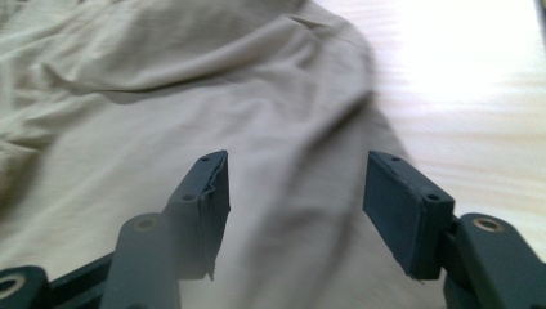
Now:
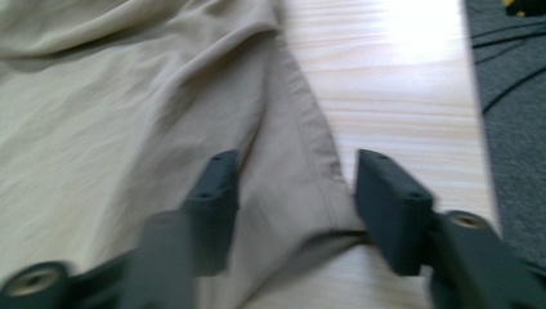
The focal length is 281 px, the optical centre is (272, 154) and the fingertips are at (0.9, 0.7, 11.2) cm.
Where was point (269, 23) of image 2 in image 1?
[368, 88]
